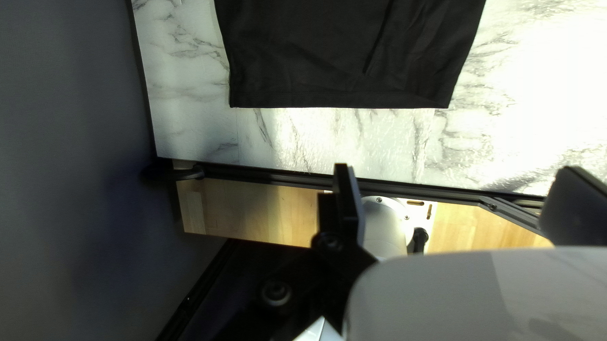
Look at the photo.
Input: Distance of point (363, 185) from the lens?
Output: 57.5 centimetres
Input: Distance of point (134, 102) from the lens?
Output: 56.8 centimetres
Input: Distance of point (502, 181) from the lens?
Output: 52.3 centimetres
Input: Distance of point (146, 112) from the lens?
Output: 59.4 centimetres
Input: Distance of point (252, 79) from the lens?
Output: 53.1 centimetres
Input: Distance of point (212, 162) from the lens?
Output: 61.1 centimetres
